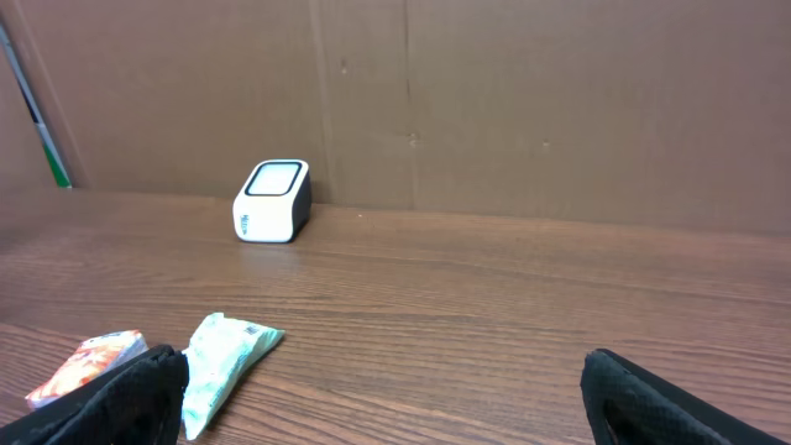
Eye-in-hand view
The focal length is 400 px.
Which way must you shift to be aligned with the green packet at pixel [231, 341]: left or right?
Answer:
left
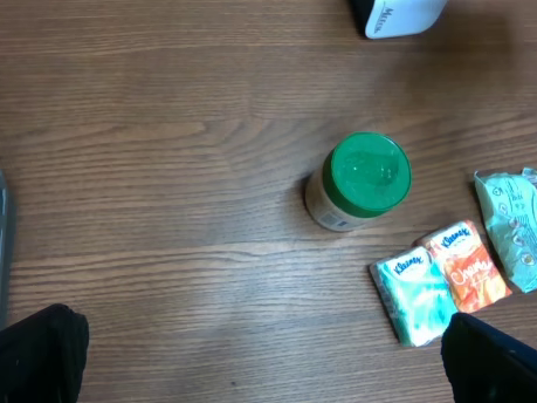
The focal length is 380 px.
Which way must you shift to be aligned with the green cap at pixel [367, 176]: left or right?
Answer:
right
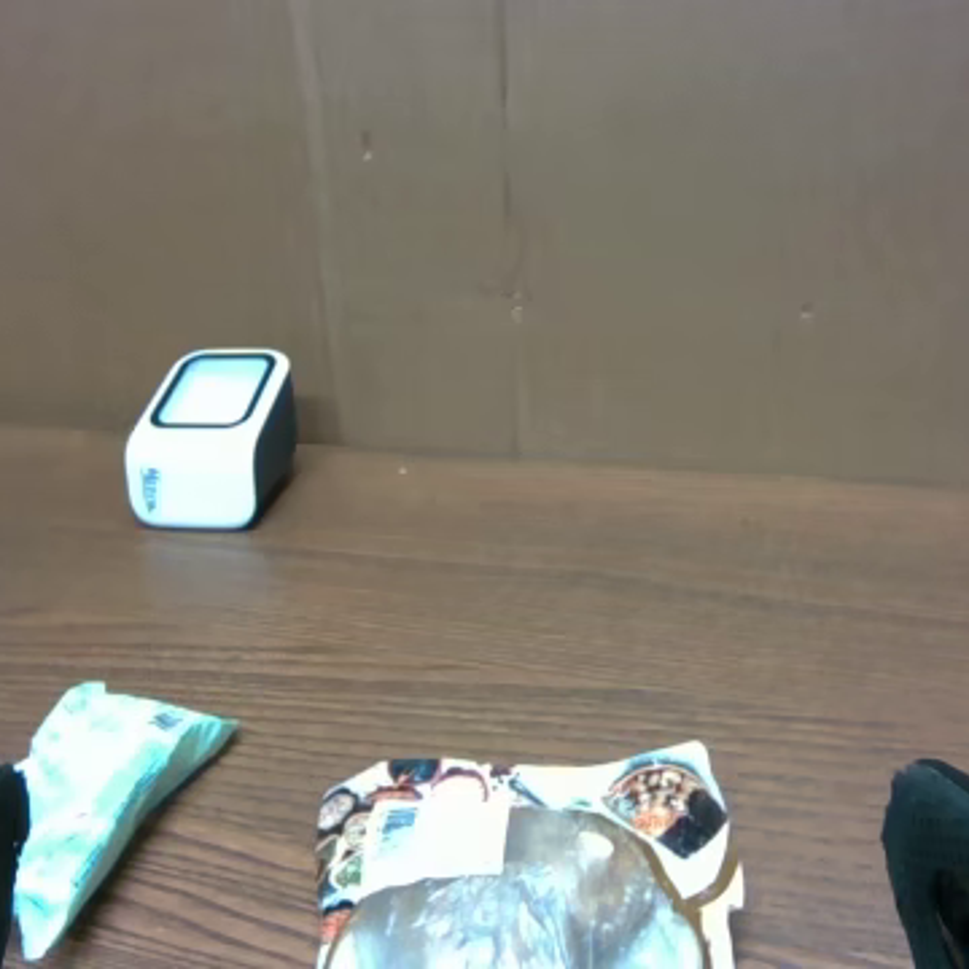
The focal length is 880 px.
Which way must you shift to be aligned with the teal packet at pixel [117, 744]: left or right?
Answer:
left
